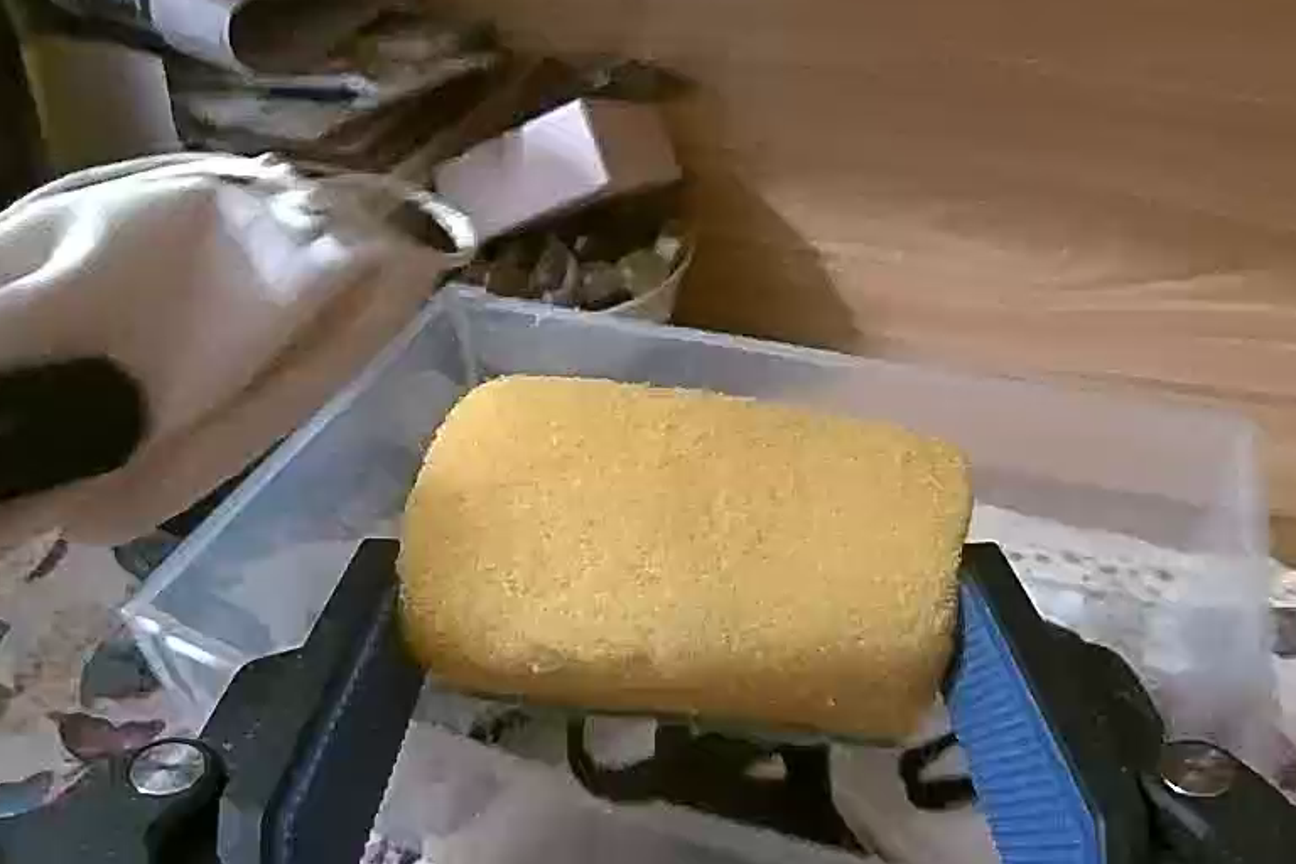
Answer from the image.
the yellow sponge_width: 0.035 metres
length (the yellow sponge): 0.059 metres
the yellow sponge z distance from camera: 0.105 metres
